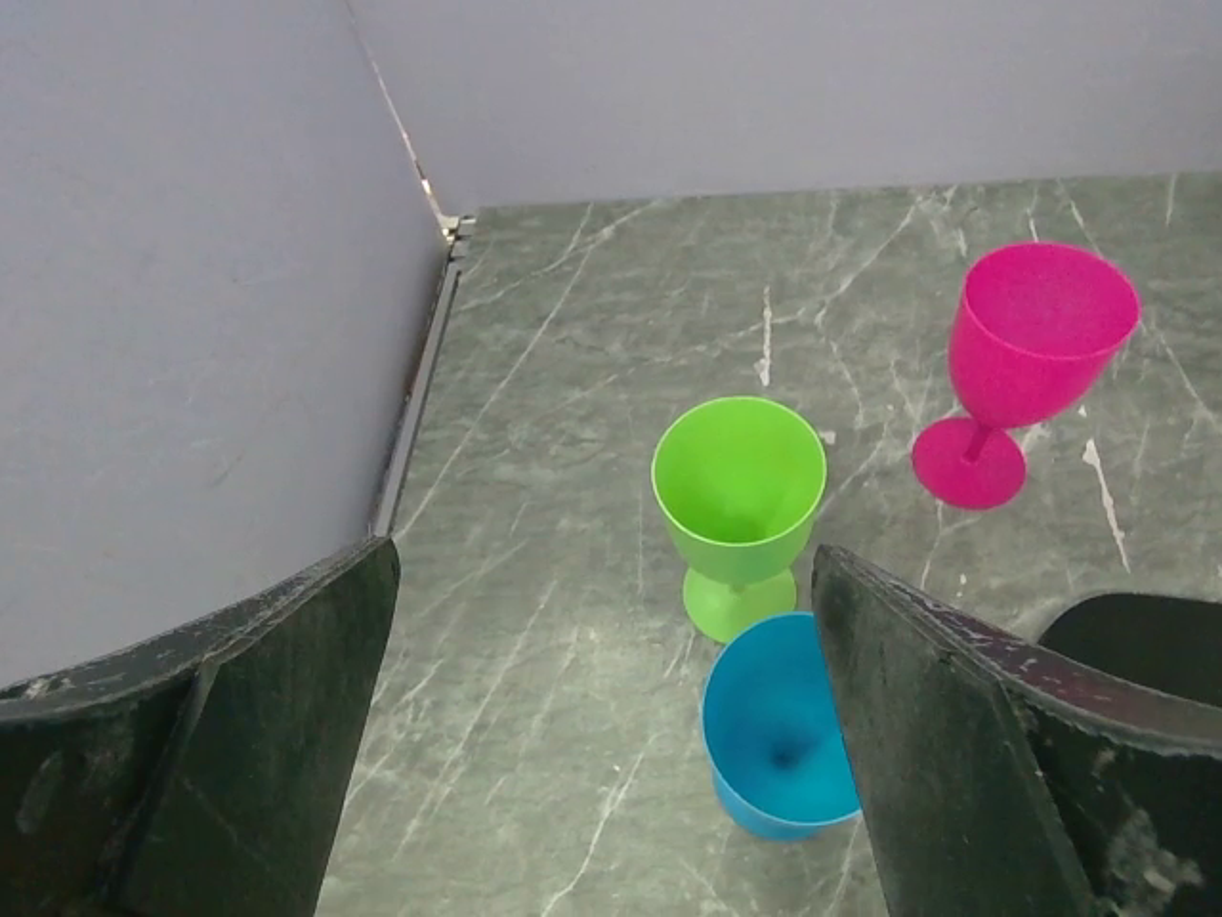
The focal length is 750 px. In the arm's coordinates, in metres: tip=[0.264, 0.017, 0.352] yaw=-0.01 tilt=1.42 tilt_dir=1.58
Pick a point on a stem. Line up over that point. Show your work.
Stem: at (969, 457)
Spot straight below the gripper: (689, 800)
Offset right in the picture ≈ 0.202 m
Offset up in the picture ≈ 0.216 m
Picture right, in the arm's axes = (cos(yaw), sin(yaw)) = (cos(-0.01), sin(-0.01)) = (1.000, -0.010)
Picture up, in the arm's axes = (-sin(yaw), cos(yaw)) = (0.010, 1.000)
Move = offset right · picture right + offset up · picture up = 0.202 · (1.000, -0.010) + 0.216 · (0.010, 1.000) = (0.204, 0.214) m
Target = tip + move = (0.264, 0.017) + (0.204, 0.214) = (0.468, 0.231) m
Distance to move = √(0.204² + 0.214²) = 0.296 m
Already lined up (within 0.02 m)? 0.296 ≥ 0.02, so no
